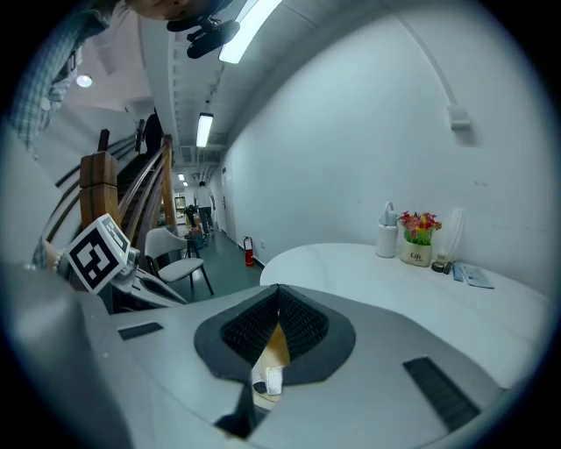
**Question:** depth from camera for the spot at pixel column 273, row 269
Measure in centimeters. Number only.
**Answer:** 45.7

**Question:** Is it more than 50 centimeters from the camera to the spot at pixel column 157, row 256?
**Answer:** yes

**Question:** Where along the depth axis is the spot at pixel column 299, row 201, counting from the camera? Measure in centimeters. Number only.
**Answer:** 106.7

